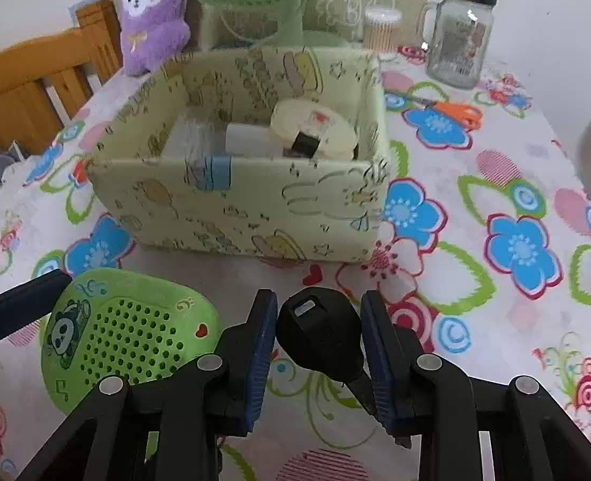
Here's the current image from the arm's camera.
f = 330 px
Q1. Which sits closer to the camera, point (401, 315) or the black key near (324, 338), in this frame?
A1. The black key near (324, 338)

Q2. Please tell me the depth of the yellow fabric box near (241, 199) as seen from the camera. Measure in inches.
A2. 7.2 inches

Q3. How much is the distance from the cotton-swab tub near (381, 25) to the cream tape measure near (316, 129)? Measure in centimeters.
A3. 26.7 centimeters

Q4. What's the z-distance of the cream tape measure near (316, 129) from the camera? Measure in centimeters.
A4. 24.7 centimeters

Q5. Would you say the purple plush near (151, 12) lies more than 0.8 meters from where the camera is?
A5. No

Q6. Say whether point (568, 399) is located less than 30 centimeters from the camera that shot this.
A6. Yes

